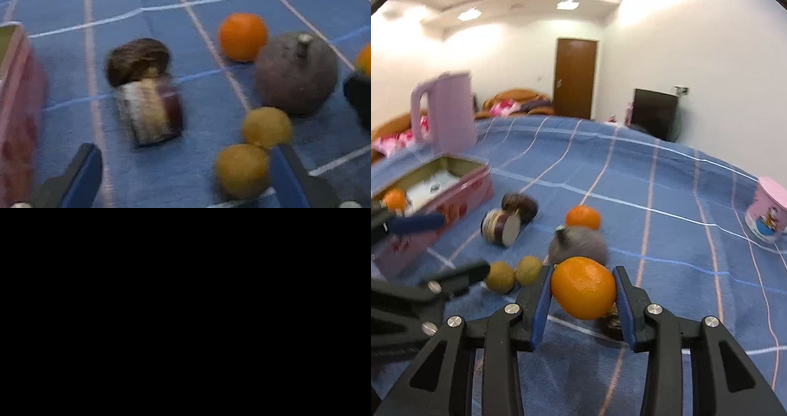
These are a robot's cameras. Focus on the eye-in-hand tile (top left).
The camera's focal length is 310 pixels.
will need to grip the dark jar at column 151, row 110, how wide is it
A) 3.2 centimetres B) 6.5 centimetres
A)

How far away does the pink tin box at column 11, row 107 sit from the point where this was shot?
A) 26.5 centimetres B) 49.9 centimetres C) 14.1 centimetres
C)

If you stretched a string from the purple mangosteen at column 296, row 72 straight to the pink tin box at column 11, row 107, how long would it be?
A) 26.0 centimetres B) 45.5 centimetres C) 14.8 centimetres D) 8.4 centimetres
C)

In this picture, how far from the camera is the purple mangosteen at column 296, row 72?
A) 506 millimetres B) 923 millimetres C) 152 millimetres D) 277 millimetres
C)

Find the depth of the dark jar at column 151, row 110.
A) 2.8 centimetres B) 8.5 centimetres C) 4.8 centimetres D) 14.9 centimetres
D)

